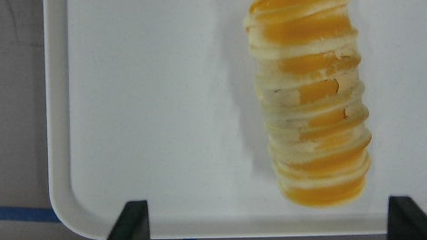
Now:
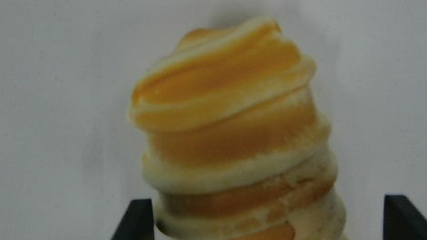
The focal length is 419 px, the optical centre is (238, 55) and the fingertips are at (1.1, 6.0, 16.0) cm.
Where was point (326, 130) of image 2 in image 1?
[356, 31]
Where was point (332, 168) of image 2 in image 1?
[358, 54]
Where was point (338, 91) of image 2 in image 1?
[359, 18]
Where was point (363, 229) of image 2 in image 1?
[373, 102]
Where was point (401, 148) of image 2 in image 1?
[396, 56]
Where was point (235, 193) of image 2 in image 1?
[308, 59]
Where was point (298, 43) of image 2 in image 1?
out of view
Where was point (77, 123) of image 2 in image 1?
[204, 33]
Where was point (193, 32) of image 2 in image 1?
out of view
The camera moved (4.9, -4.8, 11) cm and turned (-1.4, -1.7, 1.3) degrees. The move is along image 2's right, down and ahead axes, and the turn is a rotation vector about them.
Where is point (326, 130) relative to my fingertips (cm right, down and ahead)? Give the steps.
Same point in image 1: (356, 31)
Lens distortion: small
With the camera's turn undone = (356, 31) rotated by (1.4, 1.7, -1.3) degrees = (369, 18)
Shift in y = 18 − 130 = -112 px
Pixels from centre = 18 − 55 = -37 px
Depth = (focal length × move down − pixels from centre × move ahead) / shift = (419 × (-4.8) − (-37) × 11) / (-112) = (-2011.2 − (-407)) / (-112) = -1604.2 / (-112) = 14.3 cm
Right of the camera = (x − centre x) × depth / focal length = (326 − 238) × 14.3 / 419 = 3.0 cm
Down from the camera = (y − centre y) × depth / focal length = (130 − 55) × 14.3 / 419 = 2.6 cm
Offset = (right, down, depth) − fingertips = (3.0, 2.6, 14.3) − (1.1, 6.0, 16.0) = (1.9, -3.4, -1.7) cm
If I closed now, would that point be between the fingertips? no
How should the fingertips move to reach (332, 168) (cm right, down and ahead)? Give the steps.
Same point in image 1: (358, 54)
Lens distortion: small
With the camera's turn undone = (358, 54) rotated by (1.4, 1.7, -1.3) degrees = (371, 41)
Shift in y = 41 − 168 = -127 px
Pixels from centre = 41 − 55 = -14 px
Depth = (focal length × move down − pixels from centre × move ahead) / shift = (419 × (-4.8) − (-14) × 11) / (-127) = (-2011.2 − (-154)) / (-127) = -1857.2 / (-127) = 14.6 cm
Right of the camera = (x − centre x) × depth / focal length = (332 − 238) × 14.6 / 419 = 3.3 cm
Down from the camera = (y − centre y) × depth / focal length = (168 − 55) × 14.6 / 419 = 3.9 cm
Offset = (right, down, depth) − fingertips = (3.3, 3.9, 14.6) − (1.1, 6.0, 16.0) = (2.2, -2.1, -1.4) cm
If I closed now, would that point be between the fingertips? no
